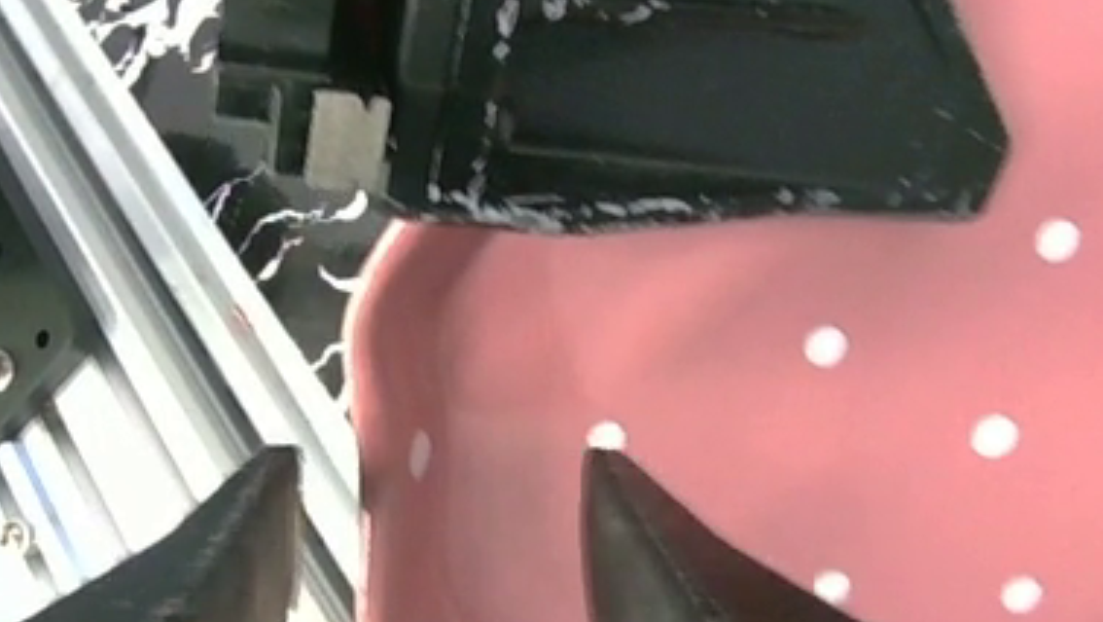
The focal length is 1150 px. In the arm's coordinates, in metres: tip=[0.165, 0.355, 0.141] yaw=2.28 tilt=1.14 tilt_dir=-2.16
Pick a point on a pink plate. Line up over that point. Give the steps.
Pink plate: pixel (1054, 433)
Spot straight below the gripper: (498, 483)
Error right in the picture: about 0.070 m
Error up in the picture: about 0.007 m
Picture right, in the arm's axes = (cos(yaw), sin(yaw)) = (cos(2.28), sin(2.28)) = (-0.651, 0.759)
Picture up, in the arm's axes = (-sin(yaw), cos(yaw)) = (-0.759, -0.651)
Move = error right * picture right + error up * picture up = 0.070 * (-0.651, 0.759) + 0.007 * (-0.759, -0.651) = (-0.051, 0.049) m
New position = tip + move = (0.165, 0.355) + (-0.051, 0.049) = (0.114, 0.404) m
Length of the move = sqrt((-0.051)^2 + 0.049^2) = 0.071 m
Lined up before the move (within 0.02 m)? 0.071 >= 0.02, so no
